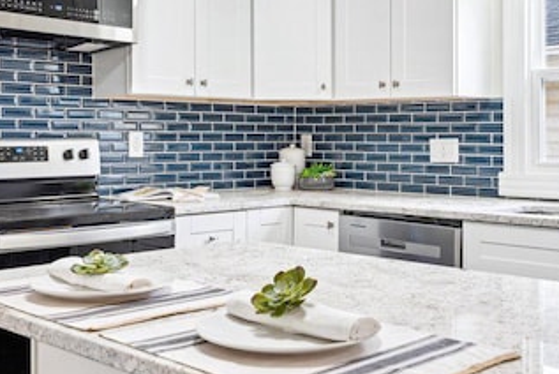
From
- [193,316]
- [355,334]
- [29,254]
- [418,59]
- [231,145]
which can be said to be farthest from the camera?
[231,145]

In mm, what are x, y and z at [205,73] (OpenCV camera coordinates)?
(-348, -536, 3825)

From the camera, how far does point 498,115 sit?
3789 millimetres

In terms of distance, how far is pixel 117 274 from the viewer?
62.5 inches

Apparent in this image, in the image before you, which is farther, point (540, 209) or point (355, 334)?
point (540, 209)

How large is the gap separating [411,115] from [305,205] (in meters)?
0.79

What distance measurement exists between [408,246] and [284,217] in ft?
2.26

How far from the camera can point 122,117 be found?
12.7 feet

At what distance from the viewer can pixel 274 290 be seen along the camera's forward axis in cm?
129

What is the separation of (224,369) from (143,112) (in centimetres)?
298

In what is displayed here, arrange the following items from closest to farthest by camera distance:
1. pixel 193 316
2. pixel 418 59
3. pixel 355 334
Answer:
pixel 355 334
pixel 193 316
pixel 418 59

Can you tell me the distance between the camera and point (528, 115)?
3.68 metres

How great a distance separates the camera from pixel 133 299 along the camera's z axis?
155 centimetres

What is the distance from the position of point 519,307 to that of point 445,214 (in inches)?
70.5

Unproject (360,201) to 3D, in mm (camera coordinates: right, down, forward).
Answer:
(362, 66, 3628)

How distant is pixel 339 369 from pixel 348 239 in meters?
2.52

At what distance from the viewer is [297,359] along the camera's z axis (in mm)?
1171

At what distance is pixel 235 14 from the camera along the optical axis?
12.9 feet

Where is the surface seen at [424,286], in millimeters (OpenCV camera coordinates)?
(298, 204, 1681)

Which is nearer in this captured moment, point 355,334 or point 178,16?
point 355,334

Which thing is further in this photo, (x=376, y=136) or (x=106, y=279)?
(x=376, y=136)

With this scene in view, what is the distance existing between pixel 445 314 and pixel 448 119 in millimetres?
2660

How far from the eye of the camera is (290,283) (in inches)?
50.5
